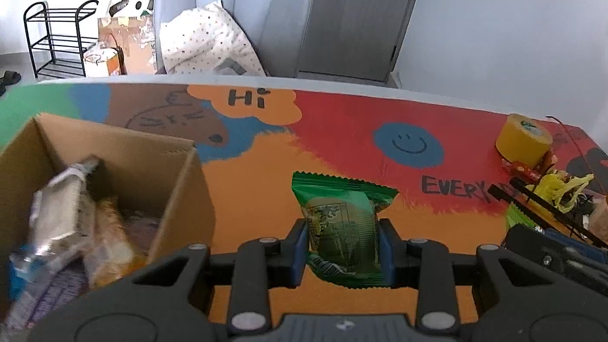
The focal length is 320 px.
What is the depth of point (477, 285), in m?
0.091
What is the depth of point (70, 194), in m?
0.156
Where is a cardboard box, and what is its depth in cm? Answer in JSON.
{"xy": [155, 173], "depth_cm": 19.6}
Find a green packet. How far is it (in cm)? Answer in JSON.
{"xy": [339, 208], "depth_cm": 14.0}
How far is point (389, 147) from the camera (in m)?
0.398
